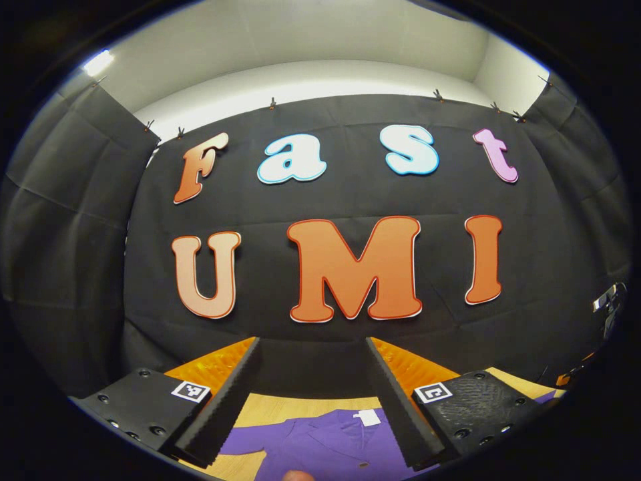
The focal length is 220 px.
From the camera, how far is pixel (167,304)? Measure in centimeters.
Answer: Roughly 68.3 centimeters
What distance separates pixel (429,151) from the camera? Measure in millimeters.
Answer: Roughly 643 millimeters
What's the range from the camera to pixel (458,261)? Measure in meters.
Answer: Roughly 0.565 meters
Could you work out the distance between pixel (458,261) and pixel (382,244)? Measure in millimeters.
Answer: Roughly 258 millimeters
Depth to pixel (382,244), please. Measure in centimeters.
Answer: Roughly 60.8 centimeters
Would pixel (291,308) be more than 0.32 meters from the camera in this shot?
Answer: Yes
